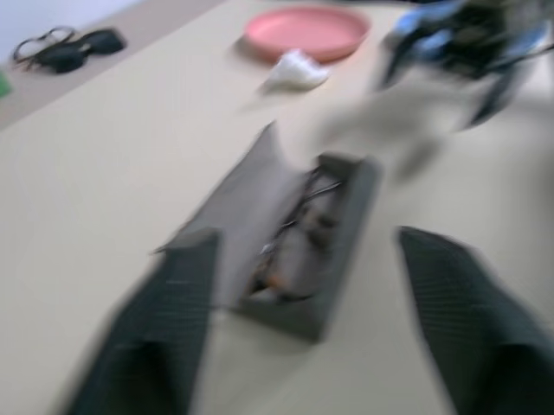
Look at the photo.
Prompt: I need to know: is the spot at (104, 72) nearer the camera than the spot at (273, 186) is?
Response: no

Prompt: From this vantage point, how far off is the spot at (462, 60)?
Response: I'd estimate 0.298 meters.

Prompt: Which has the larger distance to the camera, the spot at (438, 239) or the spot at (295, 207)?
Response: I'd go with the spot at (295, 207).

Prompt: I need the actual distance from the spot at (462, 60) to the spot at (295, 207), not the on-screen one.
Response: That's roughly 0.197 meters.

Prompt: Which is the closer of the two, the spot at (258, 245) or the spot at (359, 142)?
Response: The spot at (258, 245) is the nearer one.

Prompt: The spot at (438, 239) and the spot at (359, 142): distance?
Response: Roughly 0.261 meters in a straight line.

